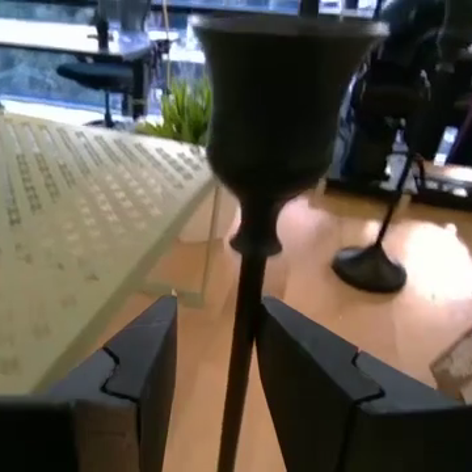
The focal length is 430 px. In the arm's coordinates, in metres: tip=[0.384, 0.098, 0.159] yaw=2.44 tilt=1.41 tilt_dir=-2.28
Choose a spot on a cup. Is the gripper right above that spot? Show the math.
Cup: at (283, 81)
Going straight down, the gripper lands at: (214, 314)
Offset right in the image ~ 0.004 m
Offset up in the image ~ -0.010 m, ignoring height (the point only appears above the landing spot because of the viewpoint)
Image right, in the arm's axes = (cos(yaw), sin(yaw)) = (cos(2.44), sin(2.44)) = (-0.764, 0.645)
Image up, in the arm's axes = (-sin(yaw), cos(yaw)) = (-0.645, -0.764)
Move = offset right * image right + offset up * image up = 0.004 * (-0.764, 0.645) + (-0.010) * (-0.645, -0.764) = (0.003, 0.010) m
New position = tip + move = (0.384, 0.098) + (0.003, 0.010) = (0.387, 0.108) m
Length of the move = sqrt(0.003**2 + 0.010**2) = 0.010 m
Lined up (within 0.02 m)? 0.010 < 0.02, so yes
